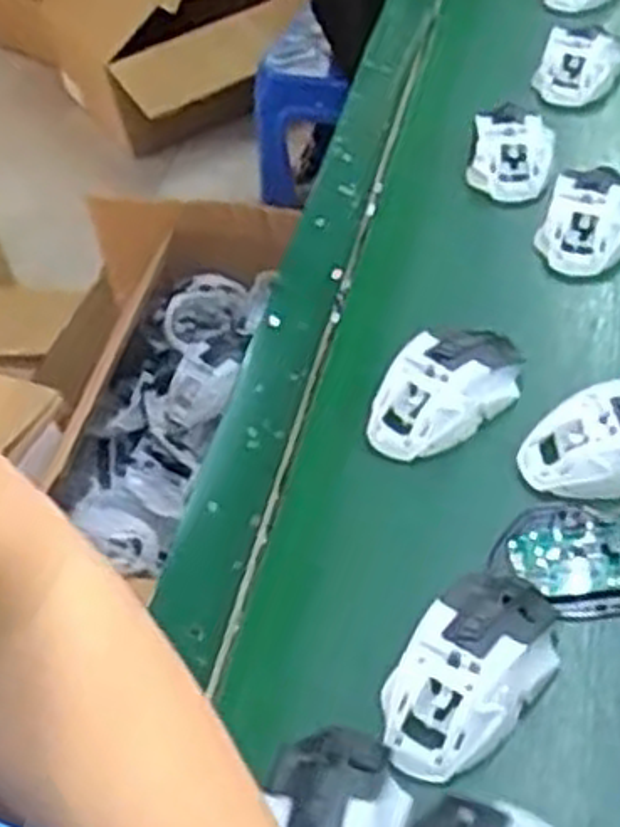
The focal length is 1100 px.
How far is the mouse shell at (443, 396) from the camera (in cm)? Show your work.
Endpoints: (368, 443), (508, 337)
Real span ≈ 11.1 cm
Apparent span = √((508 − 368)² + (443 − 337)²) = 176 px
Depth = focal length × real span / apparent span = 1100 × 11.1 / 176 = 69.4 cm
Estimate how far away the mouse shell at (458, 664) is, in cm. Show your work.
Endpoints: (534, 588), (395, 768)
Real span ≈ 11.6 cm
Apparent span = √((534 − 395)² + (768 − 588)²) = 227 px
Depth = focal length × real span / apparent span = 1100 × 11.6 / 227 = 56.2 cm
